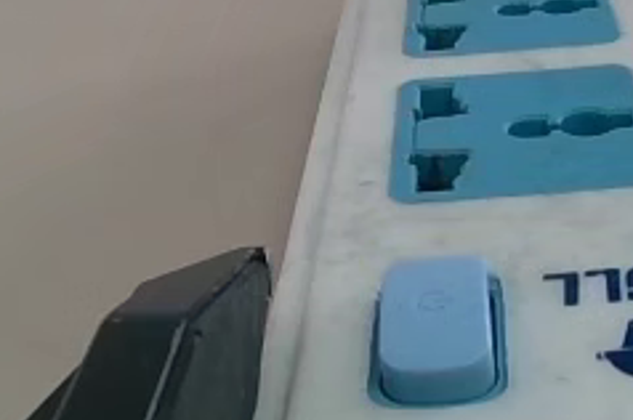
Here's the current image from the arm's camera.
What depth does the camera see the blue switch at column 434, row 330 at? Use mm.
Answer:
98
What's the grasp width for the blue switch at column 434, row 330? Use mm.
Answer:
11
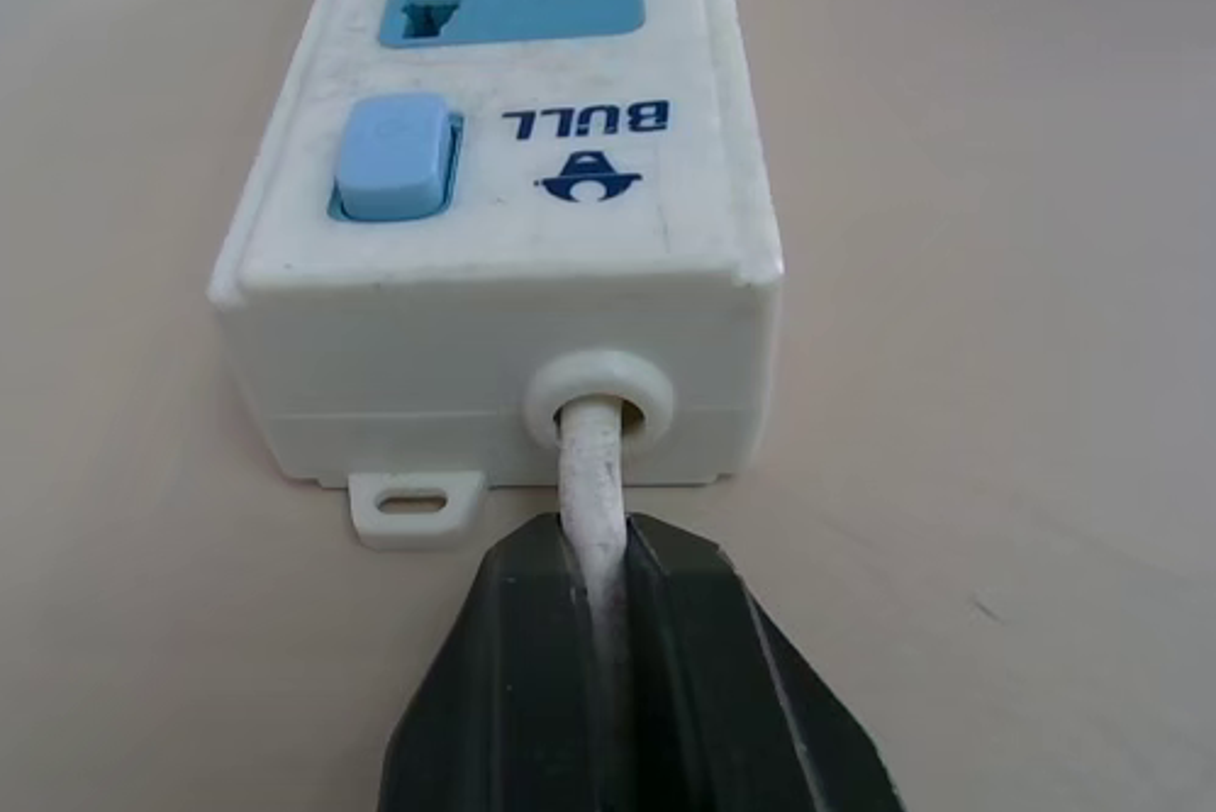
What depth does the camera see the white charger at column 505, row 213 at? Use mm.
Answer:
98
